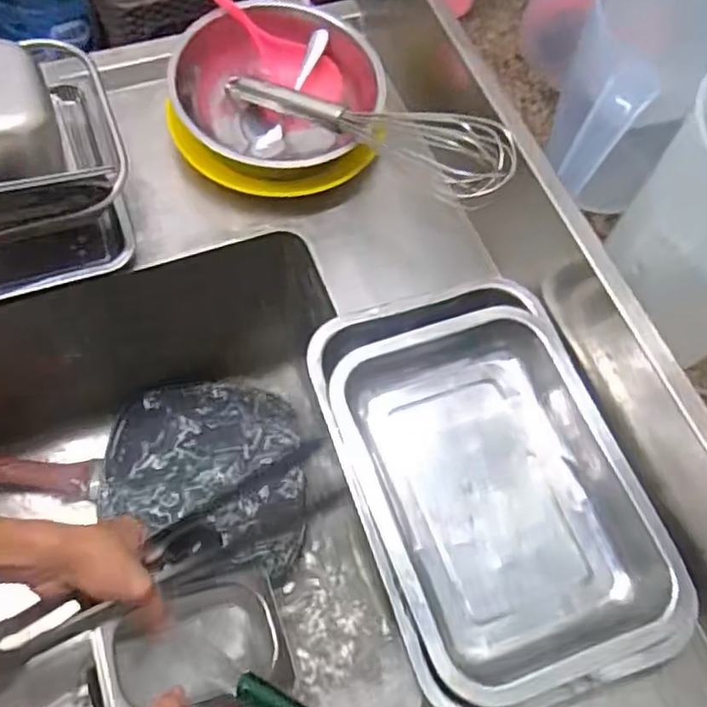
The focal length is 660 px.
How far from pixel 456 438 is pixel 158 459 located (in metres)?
0.40

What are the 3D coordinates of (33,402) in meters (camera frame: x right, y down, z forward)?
(-0.377, 0.058, 0.757)

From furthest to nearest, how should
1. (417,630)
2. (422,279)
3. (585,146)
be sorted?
(422,279)
(585,146)
(417,630)

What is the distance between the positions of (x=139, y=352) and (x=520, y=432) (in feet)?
1.53

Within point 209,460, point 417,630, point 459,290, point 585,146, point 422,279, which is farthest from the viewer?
point 209,460

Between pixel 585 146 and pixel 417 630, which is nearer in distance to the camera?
pixel 417 630

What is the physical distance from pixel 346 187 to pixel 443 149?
0.11 meters

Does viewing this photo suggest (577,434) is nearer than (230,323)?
Yes

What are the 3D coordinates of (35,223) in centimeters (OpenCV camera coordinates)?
(-27.1, -11.1, 54.4)

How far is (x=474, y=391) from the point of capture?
57.3cm

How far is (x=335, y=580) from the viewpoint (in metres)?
0.80

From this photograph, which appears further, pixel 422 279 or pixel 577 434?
pixel 422 279

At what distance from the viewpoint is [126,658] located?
1.968 feet

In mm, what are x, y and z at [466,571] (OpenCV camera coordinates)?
(85, 164, 513)

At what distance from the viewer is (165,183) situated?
0.64 meters

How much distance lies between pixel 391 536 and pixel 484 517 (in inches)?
3.24

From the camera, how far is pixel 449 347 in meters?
0.56

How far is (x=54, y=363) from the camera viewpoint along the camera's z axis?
73.8 cm

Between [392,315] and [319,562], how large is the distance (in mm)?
377

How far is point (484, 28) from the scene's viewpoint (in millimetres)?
738

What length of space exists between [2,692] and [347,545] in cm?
40.5

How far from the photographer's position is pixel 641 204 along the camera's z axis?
0.49 meters

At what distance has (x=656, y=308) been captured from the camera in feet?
1.63
